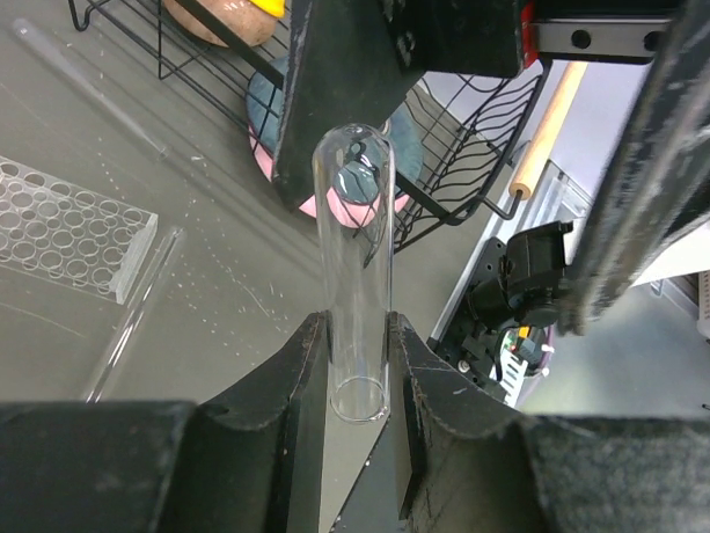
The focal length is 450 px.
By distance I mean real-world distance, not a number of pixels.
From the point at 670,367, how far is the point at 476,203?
52.1cm

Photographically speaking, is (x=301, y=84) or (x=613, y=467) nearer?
(x=613, y=467)

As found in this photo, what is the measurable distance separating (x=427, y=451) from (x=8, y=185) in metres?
0.428

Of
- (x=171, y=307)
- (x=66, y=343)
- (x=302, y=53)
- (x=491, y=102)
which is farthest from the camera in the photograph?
(x=491, y=102)

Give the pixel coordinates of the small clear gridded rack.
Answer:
(60,226)

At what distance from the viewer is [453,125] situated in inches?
24.67

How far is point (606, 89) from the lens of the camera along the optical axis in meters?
0.584

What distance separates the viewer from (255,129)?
1.455ft

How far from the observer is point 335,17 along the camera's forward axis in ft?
0.419

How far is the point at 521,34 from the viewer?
0.137 m

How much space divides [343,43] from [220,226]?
339mm

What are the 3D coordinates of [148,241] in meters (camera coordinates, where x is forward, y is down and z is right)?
(0.394, -0.022, -0.180)

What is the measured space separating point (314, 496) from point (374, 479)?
340 millimetres

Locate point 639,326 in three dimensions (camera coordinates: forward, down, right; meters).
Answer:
(0.667, 0.089, 0.425)

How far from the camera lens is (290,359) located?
0.102 m

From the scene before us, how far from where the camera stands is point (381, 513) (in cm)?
41.0

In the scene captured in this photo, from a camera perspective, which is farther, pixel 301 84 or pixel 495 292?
pixel 495 292

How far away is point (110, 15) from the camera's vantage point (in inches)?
18.64
